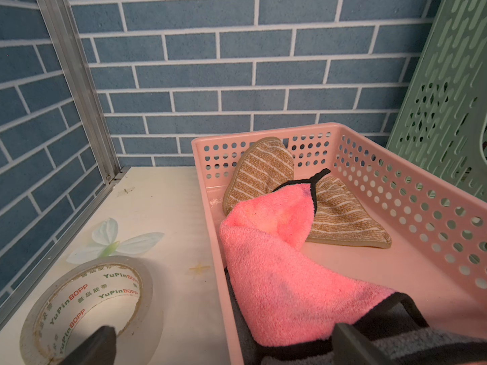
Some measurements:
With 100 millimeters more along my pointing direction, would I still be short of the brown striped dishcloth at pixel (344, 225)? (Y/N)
Y
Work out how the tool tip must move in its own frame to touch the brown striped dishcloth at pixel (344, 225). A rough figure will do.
Right 14 centimeters, down 7 centimeters, forward 17 centimeters
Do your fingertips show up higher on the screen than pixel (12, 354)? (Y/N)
Y
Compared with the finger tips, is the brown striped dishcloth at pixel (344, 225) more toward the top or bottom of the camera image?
Top
